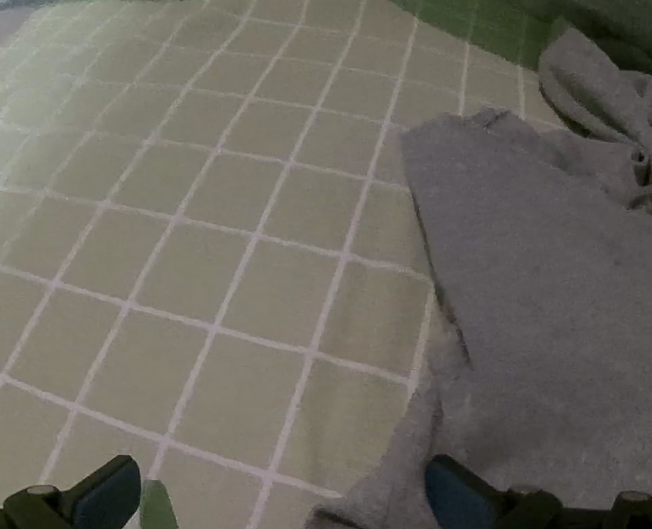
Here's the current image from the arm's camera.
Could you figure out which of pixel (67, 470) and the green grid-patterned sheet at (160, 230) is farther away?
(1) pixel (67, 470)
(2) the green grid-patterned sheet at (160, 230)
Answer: 2
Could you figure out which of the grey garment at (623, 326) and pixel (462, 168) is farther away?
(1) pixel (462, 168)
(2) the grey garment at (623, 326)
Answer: 1
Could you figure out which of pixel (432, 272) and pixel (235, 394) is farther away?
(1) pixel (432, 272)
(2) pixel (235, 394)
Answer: 1
